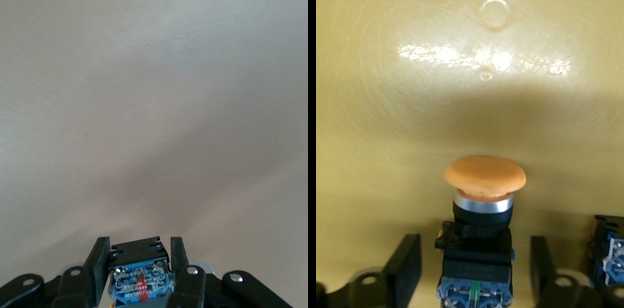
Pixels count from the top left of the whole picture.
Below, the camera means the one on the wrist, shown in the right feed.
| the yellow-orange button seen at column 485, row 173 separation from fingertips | 1.7 in |
